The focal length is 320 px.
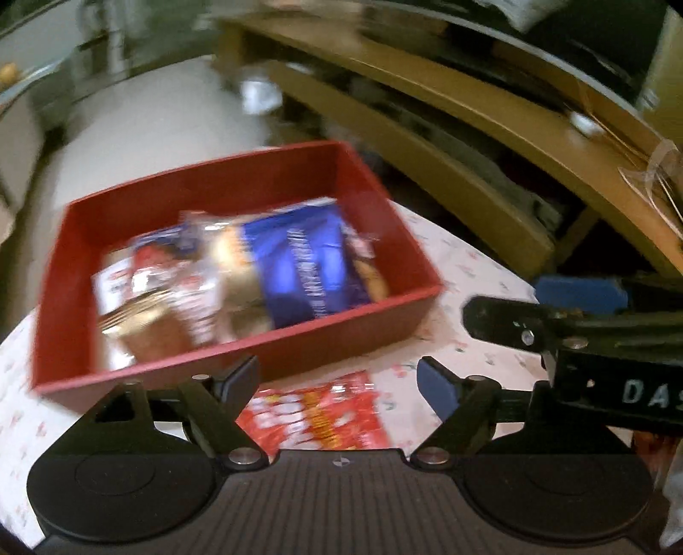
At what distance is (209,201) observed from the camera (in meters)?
0.29

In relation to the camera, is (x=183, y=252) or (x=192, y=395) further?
(x=183, y=252)

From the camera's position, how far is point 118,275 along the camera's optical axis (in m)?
0.23

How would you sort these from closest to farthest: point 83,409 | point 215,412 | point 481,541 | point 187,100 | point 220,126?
point 481,541 → point 215,412 → point 83,409 → point 220,126 → point 187,100

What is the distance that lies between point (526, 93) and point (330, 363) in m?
0.49

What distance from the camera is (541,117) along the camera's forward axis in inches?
12.96

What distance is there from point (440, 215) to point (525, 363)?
255mm

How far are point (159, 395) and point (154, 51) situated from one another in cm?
269.3

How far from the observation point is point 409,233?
0.23 meters

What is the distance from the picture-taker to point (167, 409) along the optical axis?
0.272ft

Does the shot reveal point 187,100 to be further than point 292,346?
Yes

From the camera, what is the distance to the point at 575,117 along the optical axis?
0.33 meters

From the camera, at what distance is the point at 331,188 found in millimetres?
334

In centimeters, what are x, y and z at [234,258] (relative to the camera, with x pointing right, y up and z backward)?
(-7.9, 2.3, -22.9)

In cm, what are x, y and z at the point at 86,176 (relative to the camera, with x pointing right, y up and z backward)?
(-90.7, 39.9, -81.4)

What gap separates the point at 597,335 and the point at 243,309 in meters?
0.22

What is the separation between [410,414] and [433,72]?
432 millimetres

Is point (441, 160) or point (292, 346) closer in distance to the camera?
point (292, 346)

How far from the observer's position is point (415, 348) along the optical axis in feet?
0.82

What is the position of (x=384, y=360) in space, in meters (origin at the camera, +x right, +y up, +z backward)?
(0.034, -0.056, -0.243)

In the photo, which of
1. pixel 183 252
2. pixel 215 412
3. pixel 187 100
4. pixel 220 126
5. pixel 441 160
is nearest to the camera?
pixel 215 412

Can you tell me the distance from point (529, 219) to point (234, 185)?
0.31 m

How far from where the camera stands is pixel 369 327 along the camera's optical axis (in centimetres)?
20.5
